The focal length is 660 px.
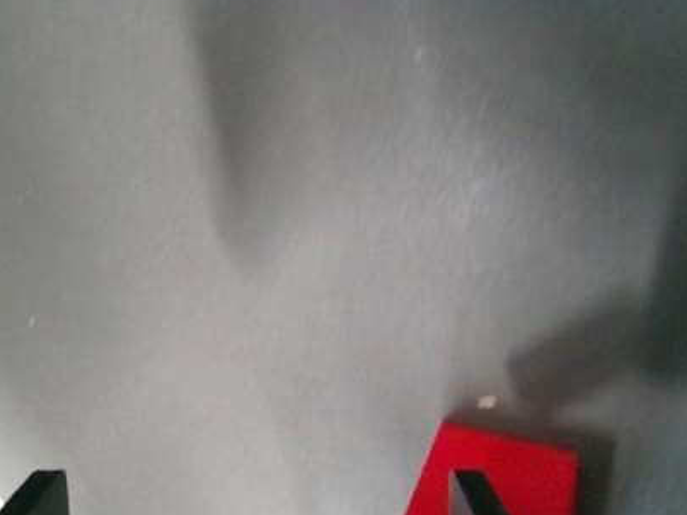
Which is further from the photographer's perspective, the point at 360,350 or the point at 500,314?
the point at 360,350

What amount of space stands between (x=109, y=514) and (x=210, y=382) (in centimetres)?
17.2

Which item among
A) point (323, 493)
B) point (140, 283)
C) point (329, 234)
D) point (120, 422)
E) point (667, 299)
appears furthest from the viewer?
point (120, 422)

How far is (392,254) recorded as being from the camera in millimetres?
146

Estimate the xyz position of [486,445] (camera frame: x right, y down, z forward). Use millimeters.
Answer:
(35, 47, 166)

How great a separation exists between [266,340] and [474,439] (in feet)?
0.199

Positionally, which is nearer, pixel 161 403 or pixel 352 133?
pixel 352 133

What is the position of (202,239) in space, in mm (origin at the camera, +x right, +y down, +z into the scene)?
(-37, -5, 168)

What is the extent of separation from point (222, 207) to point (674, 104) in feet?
0.317

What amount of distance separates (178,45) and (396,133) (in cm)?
4.9

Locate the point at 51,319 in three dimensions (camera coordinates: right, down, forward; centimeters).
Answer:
(-10.5, 2.2, 22.9)

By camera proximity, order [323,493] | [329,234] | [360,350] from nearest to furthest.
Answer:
[329,234] < [360,350] < [323,493]

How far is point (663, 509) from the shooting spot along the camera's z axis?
16.0 centimetres

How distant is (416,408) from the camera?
6.89 inches

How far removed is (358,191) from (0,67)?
0.098 m

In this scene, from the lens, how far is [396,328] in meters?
0.160

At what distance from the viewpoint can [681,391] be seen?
0.137 m

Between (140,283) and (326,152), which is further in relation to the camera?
(140,283)

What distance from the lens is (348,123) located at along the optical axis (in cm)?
13.0

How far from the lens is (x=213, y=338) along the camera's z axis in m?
0.193

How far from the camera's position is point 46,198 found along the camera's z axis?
0.608 feet

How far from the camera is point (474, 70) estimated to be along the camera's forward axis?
0.372 feet
